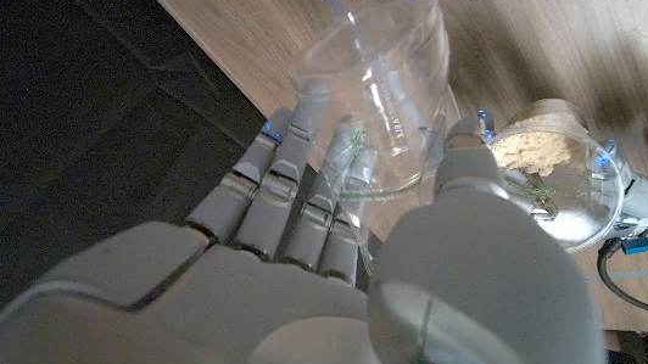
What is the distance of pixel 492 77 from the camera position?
1.236 ft

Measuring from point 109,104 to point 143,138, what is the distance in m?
0.064

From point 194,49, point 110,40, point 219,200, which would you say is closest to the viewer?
point 219,200

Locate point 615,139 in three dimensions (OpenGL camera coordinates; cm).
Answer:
(38.7, 5.1, -35.9)

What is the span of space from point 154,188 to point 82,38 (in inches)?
9.46

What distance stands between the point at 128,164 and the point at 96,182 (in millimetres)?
46

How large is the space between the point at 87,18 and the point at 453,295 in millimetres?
626

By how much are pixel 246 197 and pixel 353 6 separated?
1.210 ft

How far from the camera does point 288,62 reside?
0.483 m

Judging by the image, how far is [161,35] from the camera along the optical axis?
0.519m

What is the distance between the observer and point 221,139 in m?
0.525

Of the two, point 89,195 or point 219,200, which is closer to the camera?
point 219,200

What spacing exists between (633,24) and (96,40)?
27.72 inches

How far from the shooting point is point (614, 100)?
333mm

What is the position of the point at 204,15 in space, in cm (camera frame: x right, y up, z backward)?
(-20.6, 26.3, -48.6)

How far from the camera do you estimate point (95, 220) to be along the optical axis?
375 millimetres

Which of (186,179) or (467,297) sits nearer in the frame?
(467,297)

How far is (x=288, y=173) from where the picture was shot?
117mm

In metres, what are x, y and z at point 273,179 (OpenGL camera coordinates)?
(-0.021, 0.001, -0.113)

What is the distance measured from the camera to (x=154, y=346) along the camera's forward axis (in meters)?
0.050

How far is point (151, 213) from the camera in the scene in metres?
0.417

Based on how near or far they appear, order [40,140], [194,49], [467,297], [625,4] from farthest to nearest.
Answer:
[194,49], [40,140], [625,4], [467,297]

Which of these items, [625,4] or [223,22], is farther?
[223,22]
